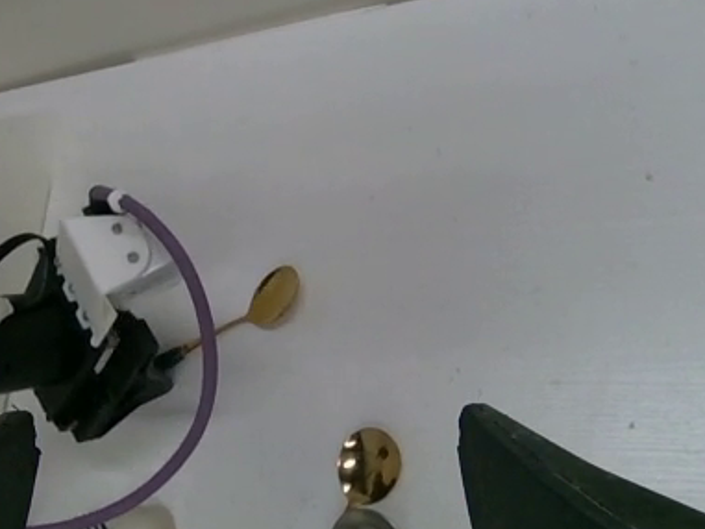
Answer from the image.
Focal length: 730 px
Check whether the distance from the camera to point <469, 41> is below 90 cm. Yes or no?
yes

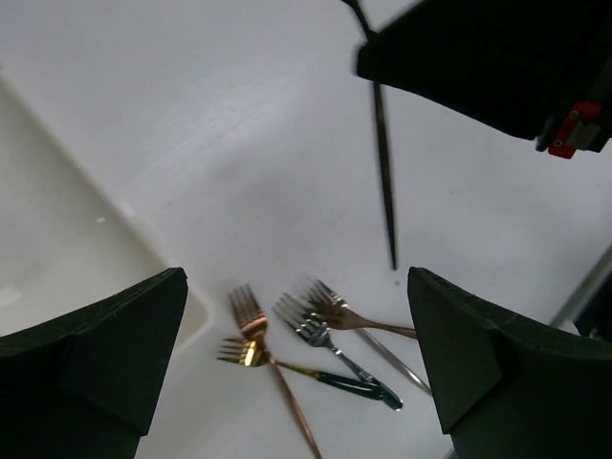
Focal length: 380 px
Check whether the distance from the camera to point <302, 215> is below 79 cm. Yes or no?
yes

